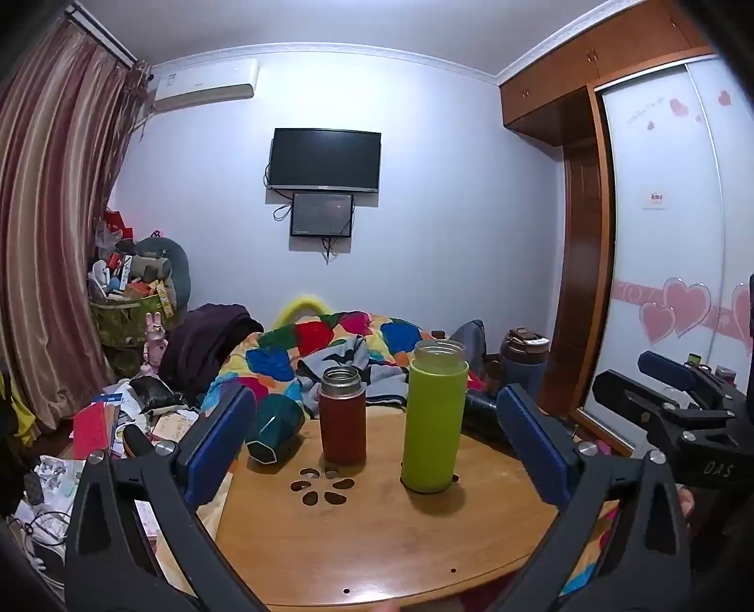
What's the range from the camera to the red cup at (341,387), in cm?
33.0 cm
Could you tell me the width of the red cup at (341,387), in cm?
5.7 cm
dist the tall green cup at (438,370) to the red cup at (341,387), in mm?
122 mm
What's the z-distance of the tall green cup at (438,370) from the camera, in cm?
26.9 cm
